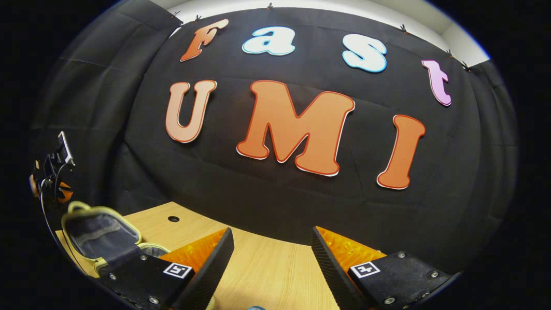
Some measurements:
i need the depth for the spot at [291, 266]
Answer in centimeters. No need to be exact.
about 46 cm
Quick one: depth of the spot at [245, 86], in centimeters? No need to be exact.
about 57 cm
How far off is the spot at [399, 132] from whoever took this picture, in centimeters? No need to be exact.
about 47 cm
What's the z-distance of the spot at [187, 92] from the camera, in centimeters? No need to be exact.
about 62 cm
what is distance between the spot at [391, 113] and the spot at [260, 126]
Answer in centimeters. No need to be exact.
about 47 cm
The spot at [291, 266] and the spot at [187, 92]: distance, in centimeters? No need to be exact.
about 90 cm
